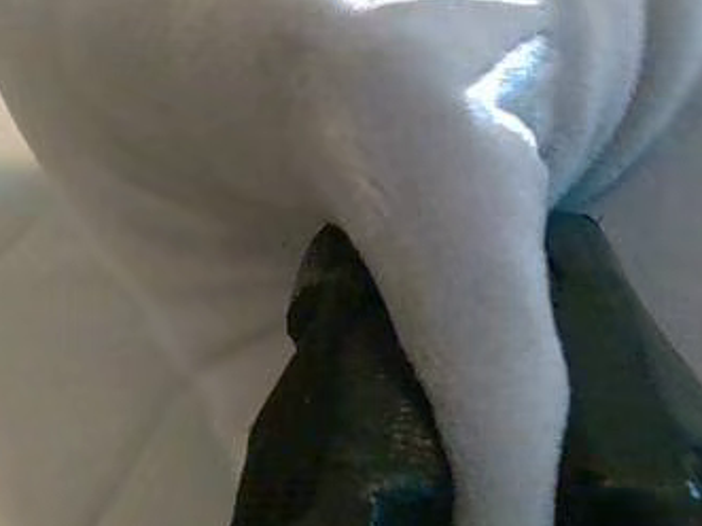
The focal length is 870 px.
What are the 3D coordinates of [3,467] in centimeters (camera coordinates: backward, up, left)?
(-29.1, -6.5, 11.1)

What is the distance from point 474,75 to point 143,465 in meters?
0.256

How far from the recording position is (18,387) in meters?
0.314

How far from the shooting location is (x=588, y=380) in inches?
2.43

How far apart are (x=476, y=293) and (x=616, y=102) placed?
0.116 feet

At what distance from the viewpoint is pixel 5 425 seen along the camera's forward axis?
302 mm

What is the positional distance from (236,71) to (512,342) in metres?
0.036

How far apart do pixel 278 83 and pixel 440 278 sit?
2.3 centimetres

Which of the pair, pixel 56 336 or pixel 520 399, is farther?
pixel 56 336

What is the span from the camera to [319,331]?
2.65 inches

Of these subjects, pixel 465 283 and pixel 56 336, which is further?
pixel 56 336

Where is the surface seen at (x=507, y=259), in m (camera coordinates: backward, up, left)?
(-0.062, 0.000, -0.011)

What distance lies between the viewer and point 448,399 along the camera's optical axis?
0.061 m

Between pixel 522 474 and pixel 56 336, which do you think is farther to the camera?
pixel 56 336

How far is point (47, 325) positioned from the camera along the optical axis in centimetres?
33.7

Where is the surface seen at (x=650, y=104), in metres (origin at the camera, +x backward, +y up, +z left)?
(-0.094, 0.018, -0.033)

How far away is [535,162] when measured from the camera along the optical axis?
0.215 ft

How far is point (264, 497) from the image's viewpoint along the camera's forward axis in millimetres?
62

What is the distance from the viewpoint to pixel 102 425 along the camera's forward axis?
0.306 meters
